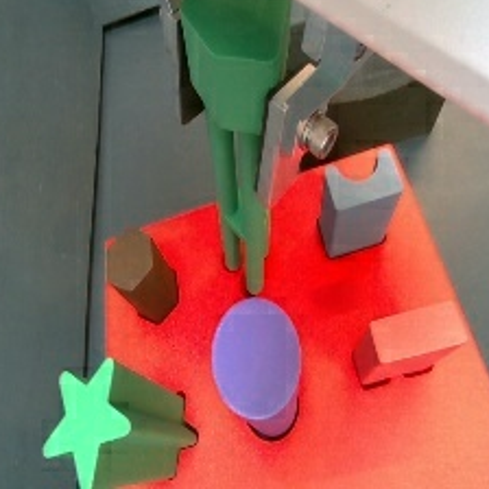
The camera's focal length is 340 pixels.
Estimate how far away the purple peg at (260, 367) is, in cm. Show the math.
Physical span ≈ 3.1 cm
Edge pixels: (212, 367), (300, 367)
Span in the image = 300 − 212 = 88 px
Depth = focal length × physical span ÷ span in the image = 340 × 3.1 ÷ 88 = 12.0 cm
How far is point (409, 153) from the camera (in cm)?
30.3
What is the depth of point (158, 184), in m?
0.35
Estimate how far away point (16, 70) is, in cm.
34.4
